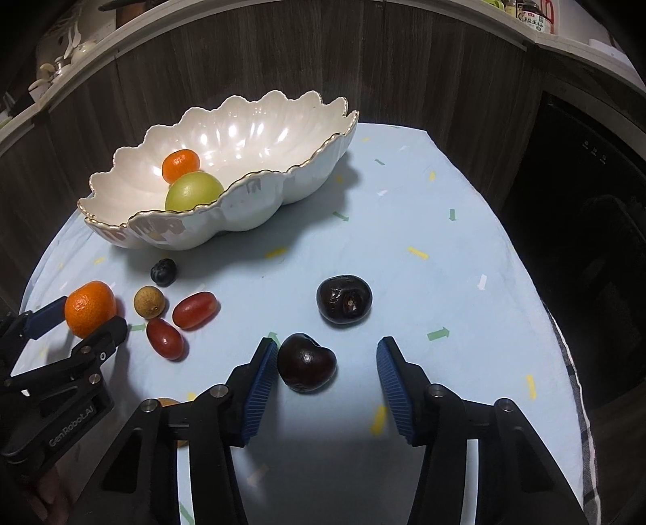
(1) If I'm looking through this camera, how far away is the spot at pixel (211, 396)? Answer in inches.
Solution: 3 inches
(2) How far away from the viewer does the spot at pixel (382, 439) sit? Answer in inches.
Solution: 4 inches
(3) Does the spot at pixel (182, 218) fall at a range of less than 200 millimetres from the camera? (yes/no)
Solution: yes
